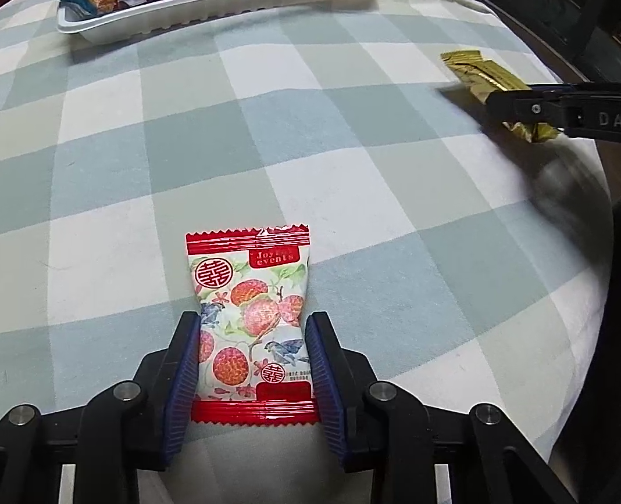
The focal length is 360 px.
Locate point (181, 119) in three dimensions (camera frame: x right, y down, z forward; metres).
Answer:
(-0.066, -0.070, 0.171)

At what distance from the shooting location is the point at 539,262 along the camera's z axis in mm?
157

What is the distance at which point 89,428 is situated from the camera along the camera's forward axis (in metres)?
0.06

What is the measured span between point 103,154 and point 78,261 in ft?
0.20

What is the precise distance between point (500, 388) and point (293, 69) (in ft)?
0.68

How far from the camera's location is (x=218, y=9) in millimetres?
213

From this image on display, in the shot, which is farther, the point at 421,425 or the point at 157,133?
the point at 157,133

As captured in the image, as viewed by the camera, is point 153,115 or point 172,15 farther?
point 172,15

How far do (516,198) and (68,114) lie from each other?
0.26 metres

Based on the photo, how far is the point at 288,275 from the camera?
12.4 cm

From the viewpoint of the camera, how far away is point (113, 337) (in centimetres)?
11.5

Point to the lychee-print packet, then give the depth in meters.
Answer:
(250,319), 0.115 meters

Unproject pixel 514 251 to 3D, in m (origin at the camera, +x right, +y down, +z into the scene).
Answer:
(0.103, 0.001, 0.159)

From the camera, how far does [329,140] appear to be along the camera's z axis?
0.579ft

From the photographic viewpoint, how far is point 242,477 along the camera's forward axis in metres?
0.10

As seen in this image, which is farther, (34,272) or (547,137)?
(547,137)

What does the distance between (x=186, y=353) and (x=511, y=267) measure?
0.15m

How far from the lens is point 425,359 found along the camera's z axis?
0.13m
